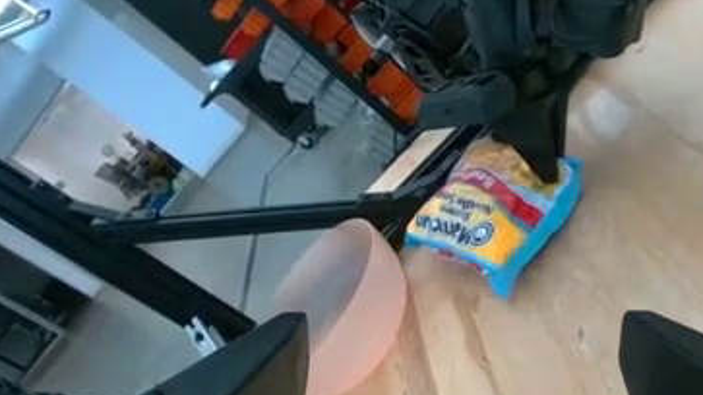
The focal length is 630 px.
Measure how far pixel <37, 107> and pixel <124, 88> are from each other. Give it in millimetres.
685
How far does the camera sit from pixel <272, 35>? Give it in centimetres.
270.9
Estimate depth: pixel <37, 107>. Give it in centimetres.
513.1
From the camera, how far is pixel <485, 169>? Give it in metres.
0.478
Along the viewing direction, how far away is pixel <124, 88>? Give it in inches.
202.7
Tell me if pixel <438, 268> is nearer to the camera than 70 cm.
Yes.
